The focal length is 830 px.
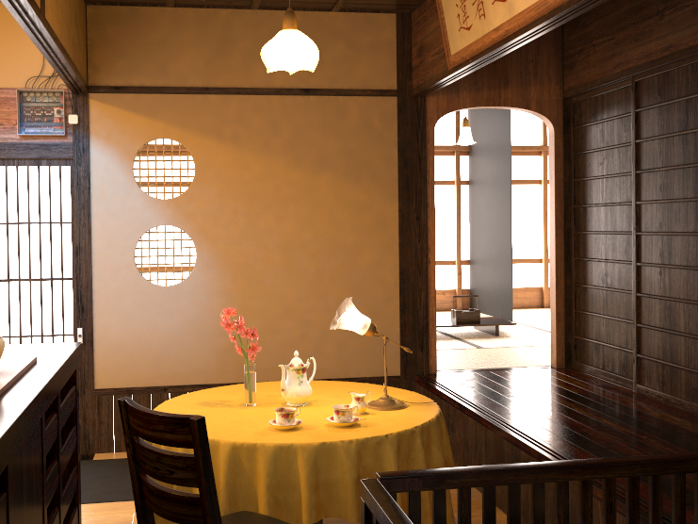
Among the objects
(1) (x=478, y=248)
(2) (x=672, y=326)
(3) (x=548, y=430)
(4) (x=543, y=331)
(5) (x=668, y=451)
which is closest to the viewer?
(5) (x=668, y=451)

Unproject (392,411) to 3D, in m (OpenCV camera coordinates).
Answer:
(0.19, 0.66, 3.75)

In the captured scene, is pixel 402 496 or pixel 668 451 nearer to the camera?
pixel 402 496

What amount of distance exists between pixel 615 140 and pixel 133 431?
4.06 metres

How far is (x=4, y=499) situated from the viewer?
2.32m

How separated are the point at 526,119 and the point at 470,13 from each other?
11.0 metres

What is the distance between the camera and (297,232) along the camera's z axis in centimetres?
586

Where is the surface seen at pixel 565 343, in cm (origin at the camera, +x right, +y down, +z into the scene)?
(161, 60, 630)

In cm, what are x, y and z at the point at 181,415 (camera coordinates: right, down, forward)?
(-51, 47, 253)

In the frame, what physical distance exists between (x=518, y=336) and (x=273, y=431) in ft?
16.6

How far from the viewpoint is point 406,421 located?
11.6ft

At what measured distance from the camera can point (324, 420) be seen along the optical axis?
357cm

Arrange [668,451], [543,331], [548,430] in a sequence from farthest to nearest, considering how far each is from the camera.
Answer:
[543,331]
[548,430]
[668,451]

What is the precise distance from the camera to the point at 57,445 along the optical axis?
336 centimetres

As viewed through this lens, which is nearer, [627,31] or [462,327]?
[627,31]

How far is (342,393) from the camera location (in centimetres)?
415

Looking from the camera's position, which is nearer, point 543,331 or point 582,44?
point 582,44

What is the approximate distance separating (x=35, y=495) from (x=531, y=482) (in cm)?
172

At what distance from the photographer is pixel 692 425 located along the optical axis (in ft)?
14.8

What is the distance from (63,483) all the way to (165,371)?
2.06m

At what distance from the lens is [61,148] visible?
5507mm

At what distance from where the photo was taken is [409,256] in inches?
237

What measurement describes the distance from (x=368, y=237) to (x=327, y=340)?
794mm
